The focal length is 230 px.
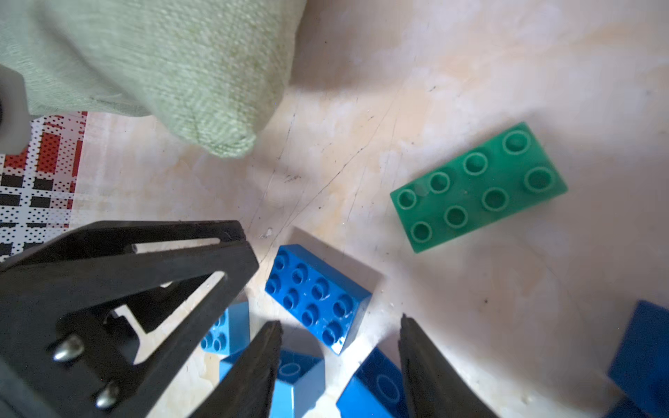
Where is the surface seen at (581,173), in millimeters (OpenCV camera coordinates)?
(108, -14, 103)

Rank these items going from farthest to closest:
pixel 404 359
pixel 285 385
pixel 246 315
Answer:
pixel 246 315 → pixel 285 385 → pixel 404 359

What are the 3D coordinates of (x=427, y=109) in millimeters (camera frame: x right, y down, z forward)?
(53, -53, 136)

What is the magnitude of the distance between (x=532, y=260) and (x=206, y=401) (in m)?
0.135

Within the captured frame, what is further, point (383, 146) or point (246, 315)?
point (246, 315)

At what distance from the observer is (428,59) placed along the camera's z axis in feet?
0.456

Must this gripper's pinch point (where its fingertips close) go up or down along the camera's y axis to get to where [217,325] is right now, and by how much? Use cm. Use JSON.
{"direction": "down", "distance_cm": 3.1}

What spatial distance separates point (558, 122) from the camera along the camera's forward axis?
0.108 m

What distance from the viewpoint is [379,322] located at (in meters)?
0.139

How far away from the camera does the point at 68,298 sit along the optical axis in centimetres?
7.4

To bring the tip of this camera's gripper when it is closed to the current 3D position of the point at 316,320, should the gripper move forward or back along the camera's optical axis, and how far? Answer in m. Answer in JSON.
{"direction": "forward", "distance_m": 0.041}

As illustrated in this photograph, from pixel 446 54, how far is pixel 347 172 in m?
0.085

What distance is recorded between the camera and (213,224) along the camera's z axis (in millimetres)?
151

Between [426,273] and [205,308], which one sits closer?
[205,308]

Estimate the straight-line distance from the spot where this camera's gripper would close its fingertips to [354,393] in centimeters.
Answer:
3.6

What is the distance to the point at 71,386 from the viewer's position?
0.077m

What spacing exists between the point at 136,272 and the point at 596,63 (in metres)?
0.206

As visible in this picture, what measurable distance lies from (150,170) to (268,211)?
21.0 centimetres

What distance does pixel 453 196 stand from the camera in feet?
0.357

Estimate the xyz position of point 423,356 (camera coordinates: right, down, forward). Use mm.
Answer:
(28, 44, 74)

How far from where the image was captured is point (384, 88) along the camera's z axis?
15.0 centimetres

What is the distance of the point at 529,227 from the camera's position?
110 millimetres

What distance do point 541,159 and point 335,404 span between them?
0.545 feet

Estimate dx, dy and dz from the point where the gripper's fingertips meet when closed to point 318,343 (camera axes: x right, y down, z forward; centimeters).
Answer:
(-1.2, 3.5, 6.1)

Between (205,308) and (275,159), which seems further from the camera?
(275,159)

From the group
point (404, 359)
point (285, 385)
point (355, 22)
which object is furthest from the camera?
point (355, 22)

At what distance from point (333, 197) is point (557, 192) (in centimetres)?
11.2
